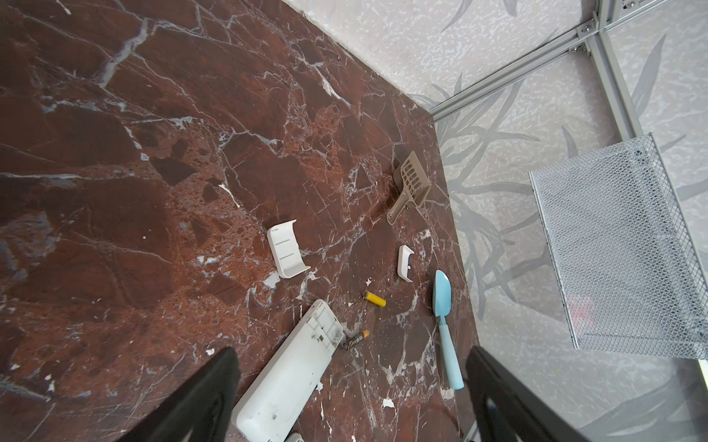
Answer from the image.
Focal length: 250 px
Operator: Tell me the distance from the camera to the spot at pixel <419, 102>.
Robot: About 71.3 cm.
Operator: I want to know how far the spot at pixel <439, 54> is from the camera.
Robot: It's about 57.1 cm away.
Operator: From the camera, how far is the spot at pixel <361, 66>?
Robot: Around 49.1 cm.
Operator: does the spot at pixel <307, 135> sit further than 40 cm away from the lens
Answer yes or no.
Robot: No.
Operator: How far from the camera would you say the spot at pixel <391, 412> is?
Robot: Depth: 35.1 cm.
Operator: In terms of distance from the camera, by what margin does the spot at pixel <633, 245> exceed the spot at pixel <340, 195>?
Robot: My estimate is 10.7 cm.
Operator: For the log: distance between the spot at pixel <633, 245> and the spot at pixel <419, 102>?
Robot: About 55.4 cm apart.
